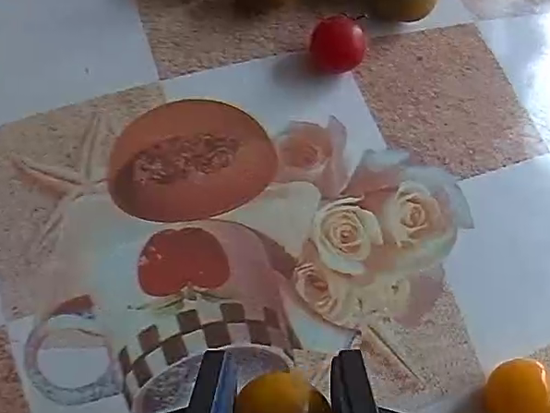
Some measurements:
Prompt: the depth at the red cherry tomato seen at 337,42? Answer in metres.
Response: Roughly 0.185 m from the viewpoint.

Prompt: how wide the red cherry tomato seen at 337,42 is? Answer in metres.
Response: The red cherry tomato seen at 337,42: about 0.019 m.

